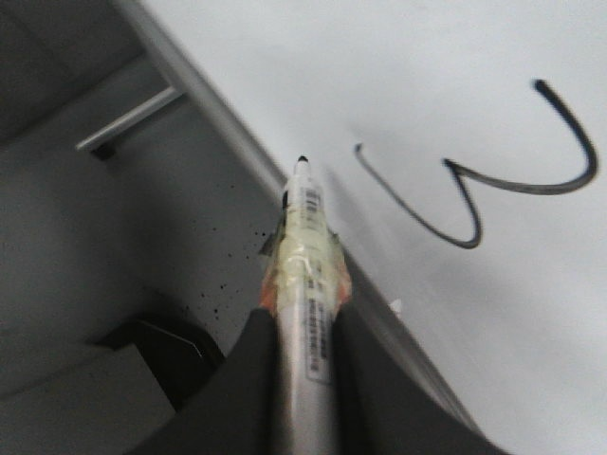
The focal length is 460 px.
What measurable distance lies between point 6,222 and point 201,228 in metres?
0.467

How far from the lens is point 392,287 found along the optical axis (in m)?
0.232

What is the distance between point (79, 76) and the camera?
1.138 meters

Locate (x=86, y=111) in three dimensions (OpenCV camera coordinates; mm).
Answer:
(-551, -266, 1170)

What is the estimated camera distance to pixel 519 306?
188 millimetres

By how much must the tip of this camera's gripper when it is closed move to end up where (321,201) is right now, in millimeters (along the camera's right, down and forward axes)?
(4, -37, 38)

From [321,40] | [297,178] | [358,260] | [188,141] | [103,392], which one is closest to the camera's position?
[297,178]

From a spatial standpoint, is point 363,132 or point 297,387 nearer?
point 297,387

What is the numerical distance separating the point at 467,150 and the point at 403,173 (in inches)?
1.24

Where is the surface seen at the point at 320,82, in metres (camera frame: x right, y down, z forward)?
(0.006, -0.063, 0.218)

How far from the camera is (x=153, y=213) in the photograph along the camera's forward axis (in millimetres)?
1094

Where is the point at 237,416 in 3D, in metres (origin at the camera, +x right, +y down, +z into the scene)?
(-0.011, 0.030, 0.071)

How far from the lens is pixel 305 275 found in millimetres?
117

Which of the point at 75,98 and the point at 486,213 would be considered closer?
the point at 486,213

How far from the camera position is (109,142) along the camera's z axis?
1.145 meters

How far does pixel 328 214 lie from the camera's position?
0.245 m

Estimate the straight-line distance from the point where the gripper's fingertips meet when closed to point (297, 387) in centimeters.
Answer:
2.7

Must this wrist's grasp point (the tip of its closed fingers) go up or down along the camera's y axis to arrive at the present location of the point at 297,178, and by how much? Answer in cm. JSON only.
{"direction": "up", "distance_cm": 4.5}

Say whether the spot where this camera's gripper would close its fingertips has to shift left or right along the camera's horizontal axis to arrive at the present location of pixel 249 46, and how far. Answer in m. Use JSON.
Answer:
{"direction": "left", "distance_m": 0.030}

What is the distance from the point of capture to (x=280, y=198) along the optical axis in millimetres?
256

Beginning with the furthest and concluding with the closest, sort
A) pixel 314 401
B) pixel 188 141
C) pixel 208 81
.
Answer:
pixel 188 141 → pixel 208 81 → pixel 314 401

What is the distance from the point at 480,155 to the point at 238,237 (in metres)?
0.920

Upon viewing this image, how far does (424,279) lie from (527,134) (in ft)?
0.268

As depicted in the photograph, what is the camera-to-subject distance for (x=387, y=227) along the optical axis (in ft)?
0.724

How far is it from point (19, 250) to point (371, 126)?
112.9cm

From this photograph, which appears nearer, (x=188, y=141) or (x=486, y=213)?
(x=486, y=213)

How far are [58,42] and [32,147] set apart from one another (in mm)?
275
